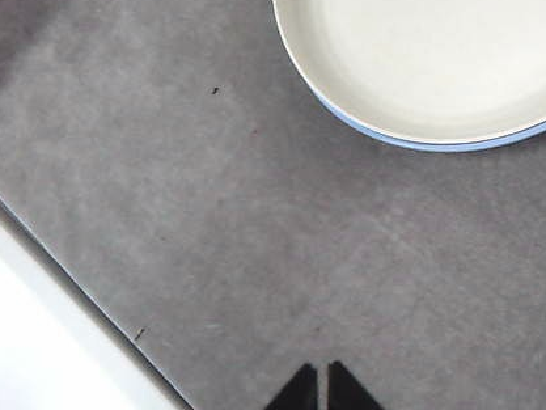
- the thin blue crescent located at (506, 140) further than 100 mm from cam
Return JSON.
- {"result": true}
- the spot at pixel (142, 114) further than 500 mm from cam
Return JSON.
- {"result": false}
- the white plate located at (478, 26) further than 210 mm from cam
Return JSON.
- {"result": true}
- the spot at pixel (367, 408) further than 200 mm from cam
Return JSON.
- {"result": false}
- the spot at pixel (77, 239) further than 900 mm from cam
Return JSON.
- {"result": false}
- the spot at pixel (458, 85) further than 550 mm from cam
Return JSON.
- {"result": false}
